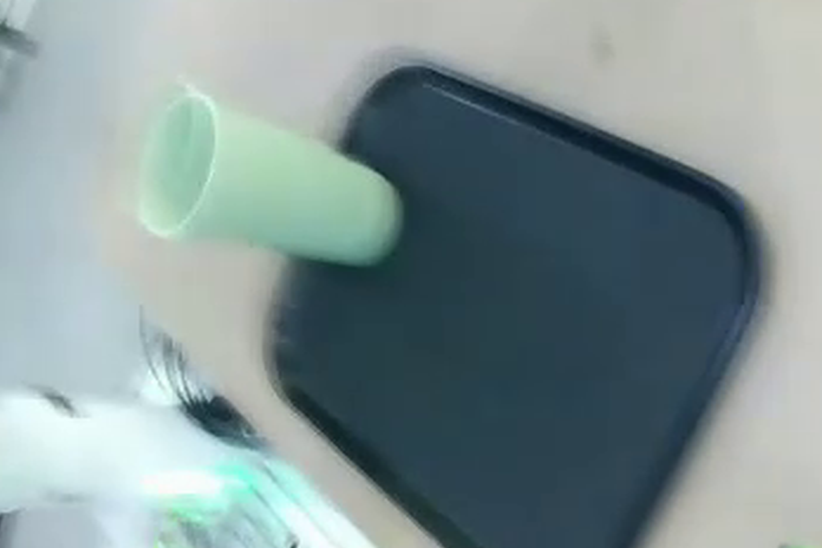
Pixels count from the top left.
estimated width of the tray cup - 73 mm.
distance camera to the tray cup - 473 mm.
